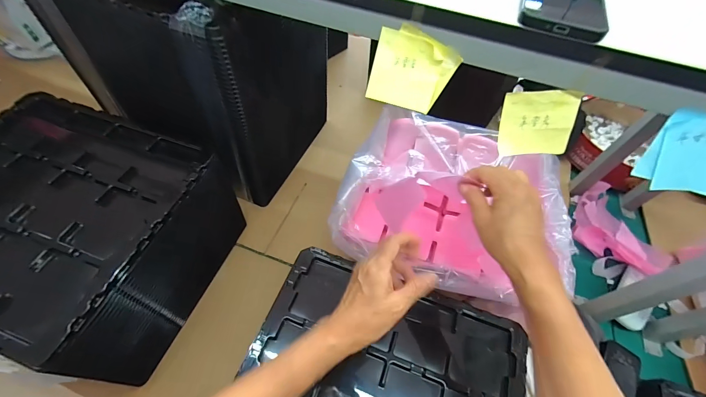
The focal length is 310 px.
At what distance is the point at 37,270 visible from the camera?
38.4cm

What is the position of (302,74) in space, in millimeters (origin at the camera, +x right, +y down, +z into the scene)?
(-103, -253, 637)

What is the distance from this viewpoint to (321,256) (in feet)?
1.71

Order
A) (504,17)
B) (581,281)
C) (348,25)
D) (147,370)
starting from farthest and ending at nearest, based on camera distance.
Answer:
(581,281), (147,370), (348,25), (504,17)

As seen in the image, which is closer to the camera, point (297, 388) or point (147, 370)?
point (297, 388)

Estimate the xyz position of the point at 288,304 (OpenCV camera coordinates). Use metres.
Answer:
(-0.098, 0.161, 0.474)

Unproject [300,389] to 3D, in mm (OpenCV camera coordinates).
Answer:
(-51, 186, 302)

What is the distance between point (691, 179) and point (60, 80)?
5.043ft

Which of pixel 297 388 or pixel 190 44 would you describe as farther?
pixel 190 44

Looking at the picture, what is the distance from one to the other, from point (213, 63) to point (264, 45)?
0.12 m

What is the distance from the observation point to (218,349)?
63.5 cm

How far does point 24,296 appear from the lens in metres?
0.37

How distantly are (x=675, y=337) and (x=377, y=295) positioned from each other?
2.069 ft

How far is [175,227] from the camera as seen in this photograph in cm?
45.9

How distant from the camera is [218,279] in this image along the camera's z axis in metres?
0.62

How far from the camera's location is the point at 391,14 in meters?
0.33

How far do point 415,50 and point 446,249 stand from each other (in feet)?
1.02

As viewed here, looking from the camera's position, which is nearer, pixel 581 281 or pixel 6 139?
pixel 6 139

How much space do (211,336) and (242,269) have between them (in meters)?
0.14

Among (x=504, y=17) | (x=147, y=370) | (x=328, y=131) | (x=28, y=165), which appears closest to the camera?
(x=504, y=17)

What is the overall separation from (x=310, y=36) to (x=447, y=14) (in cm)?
37.7

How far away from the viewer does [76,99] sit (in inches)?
42.03

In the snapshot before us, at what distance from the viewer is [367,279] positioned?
331 mm
